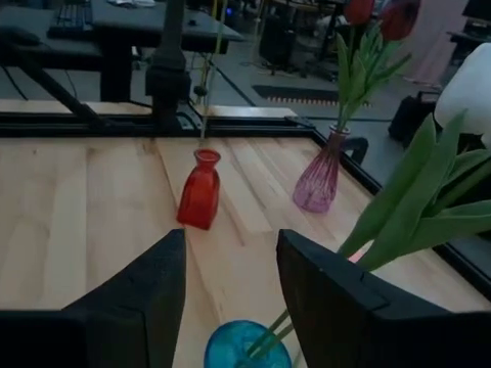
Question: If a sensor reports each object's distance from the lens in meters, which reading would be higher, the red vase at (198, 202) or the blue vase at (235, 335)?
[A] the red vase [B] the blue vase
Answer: A

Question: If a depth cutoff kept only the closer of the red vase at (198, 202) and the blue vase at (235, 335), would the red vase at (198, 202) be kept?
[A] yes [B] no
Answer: B

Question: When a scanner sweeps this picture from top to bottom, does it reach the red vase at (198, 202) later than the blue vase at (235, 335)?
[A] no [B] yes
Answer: A

